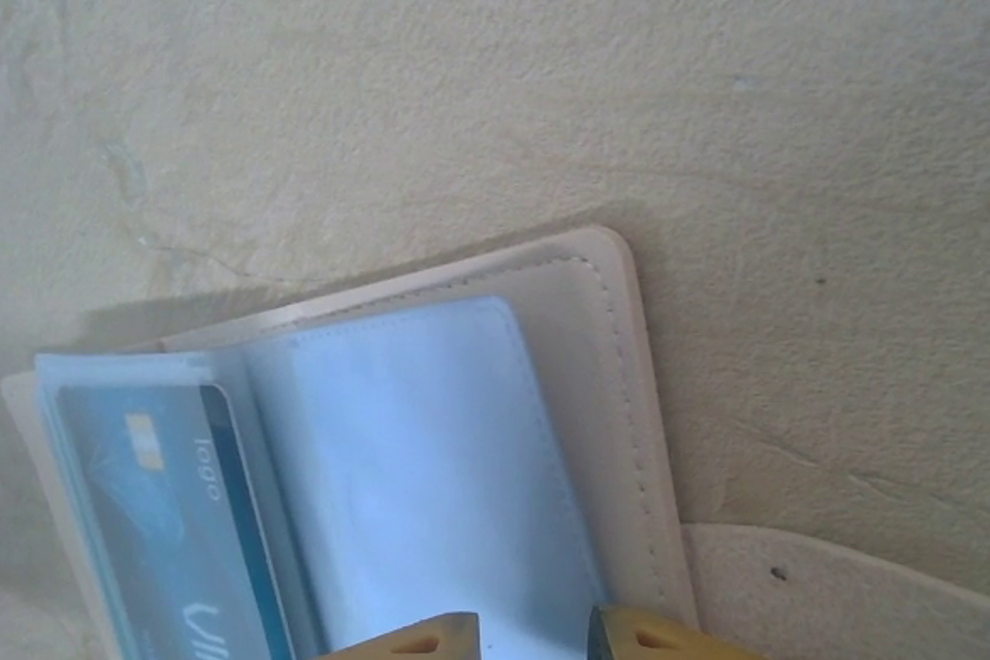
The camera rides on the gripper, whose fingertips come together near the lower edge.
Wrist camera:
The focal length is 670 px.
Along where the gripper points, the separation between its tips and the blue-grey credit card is 1.5 in.
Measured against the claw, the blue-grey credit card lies left.
